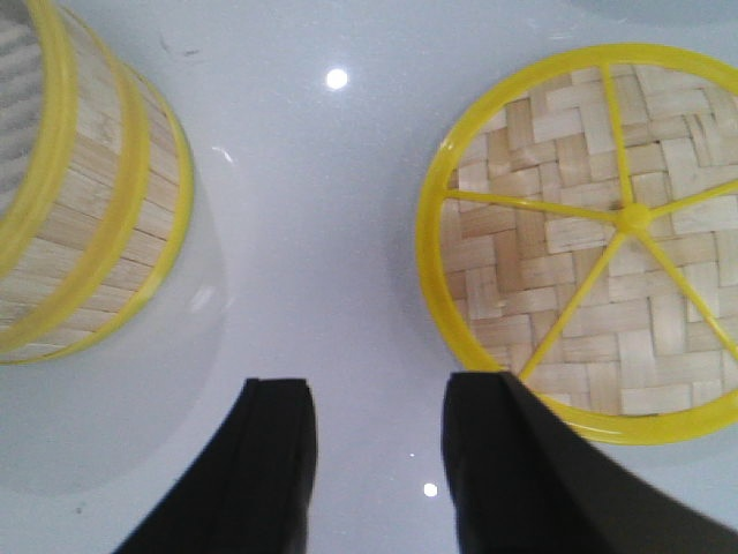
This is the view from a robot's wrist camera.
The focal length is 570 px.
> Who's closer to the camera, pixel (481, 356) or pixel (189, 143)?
In the comparison between pixel (481, 356) and pixel (189, 143), the closer to the camera is pixel (481, 356).
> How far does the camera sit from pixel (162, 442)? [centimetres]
From where the picture was taken, pixel (162, 442) is about 35.0 cm away.
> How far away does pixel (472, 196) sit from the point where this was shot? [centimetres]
From where the picture was taken, pixel (472, 196) is about 32.0 cm away.
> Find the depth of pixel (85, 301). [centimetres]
Along the camera's viewing axis, pixel (85, 301) is 31.6 cm out.
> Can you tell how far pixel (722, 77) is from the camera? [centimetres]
From the viewpoint of this photo, pixel (722, 77) is 31.2 cm away.
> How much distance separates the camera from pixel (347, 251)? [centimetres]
The z-distance from the camera to pixel (347, 251) is 35.3 cm.
